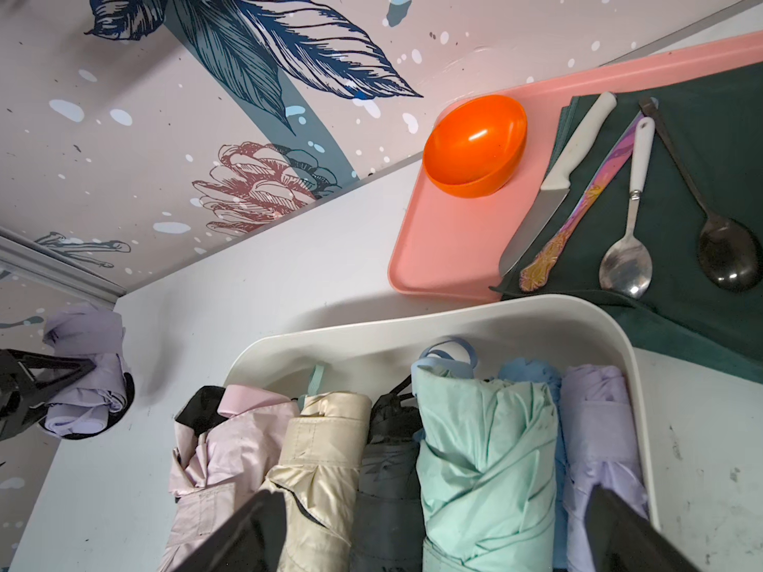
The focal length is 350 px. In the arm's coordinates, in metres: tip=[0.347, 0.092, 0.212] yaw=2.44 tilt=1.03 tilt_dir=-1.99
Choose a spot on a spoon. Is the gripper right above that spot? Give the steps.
Spoon: pixel (732, 255)
Spot straight below the gripper: (510, 511)
Error right in the image ≈ 0.158 m
Error up in the image ≈ 0.157 m
Image right, in the arm's axes = (cos(yaw), sin(yaw)) = (cos(2.44), sin(2.44)) = (-0.764, 0.645)
Image up, in the arm's axes = (-sin(yaw), cos(yaw)) = (-0.645, -0.764)
Move = error right × image right + error up × image up = 0.158 × (-0.764, 0.645) + 0.157 × (-0.645, -0.764) = (-0.222, -0.018) m
Target = tip + move = (0.347, 0.092) + (-0.222, -0.018) = (0.125, 0.074) m
Length of the move = √((-0.222)² + (-0.018)²) = 0.223 m
Lined up (within 0.02 m)? 0.223 ≥ 0.02, so no
